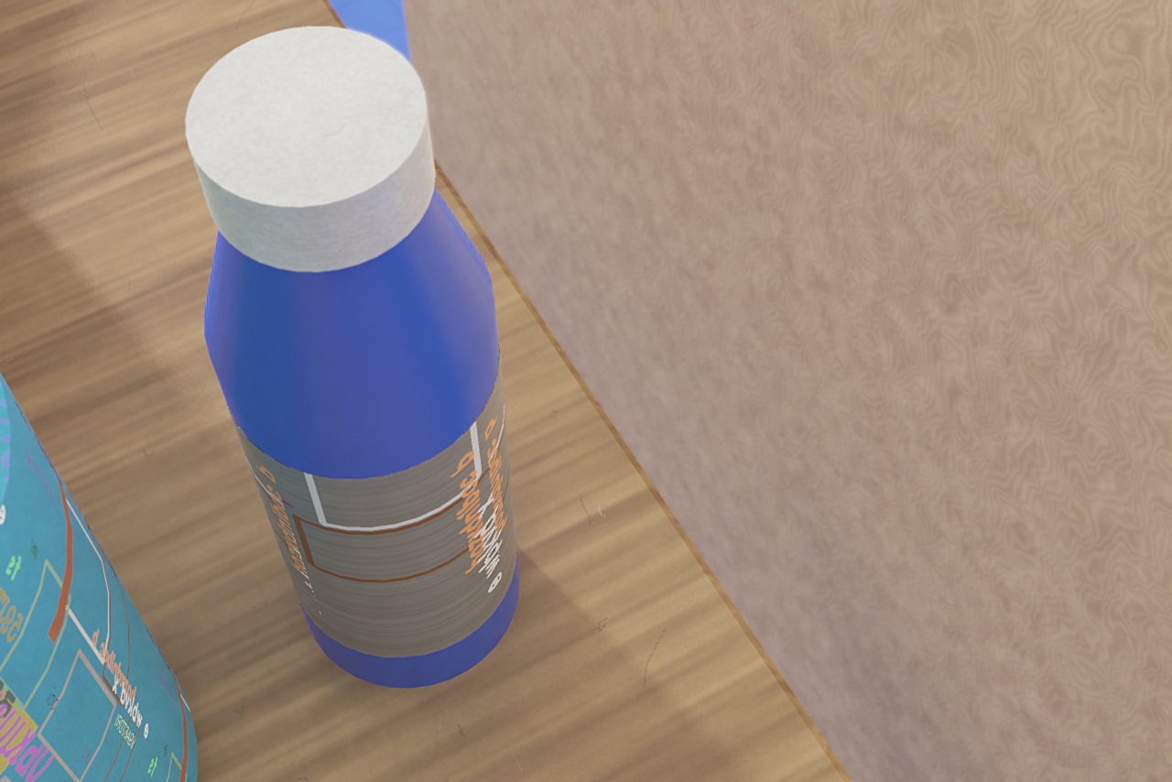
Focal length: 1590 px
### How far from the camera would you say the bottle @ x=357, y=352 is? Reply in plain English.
Roughly 21.3 cm from the viewpoint.

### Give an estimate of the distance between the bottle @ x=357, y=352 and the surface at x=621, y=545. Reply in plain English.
Looks like 11.8 cm.

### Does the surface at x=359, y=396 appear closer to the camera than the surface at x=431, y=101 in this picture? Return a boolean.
true

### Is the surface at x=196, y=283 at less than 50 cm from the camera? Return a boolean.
true

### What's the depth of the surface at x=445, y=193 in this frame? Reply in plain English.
Estimated at 36.7 cm.

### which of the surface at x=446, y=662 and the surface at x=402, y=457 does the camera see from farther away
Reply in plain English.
The farther one is the surface at x=446, y=662.

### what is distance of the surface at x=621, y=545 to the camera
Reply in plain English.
It's about 31.9 cm away.

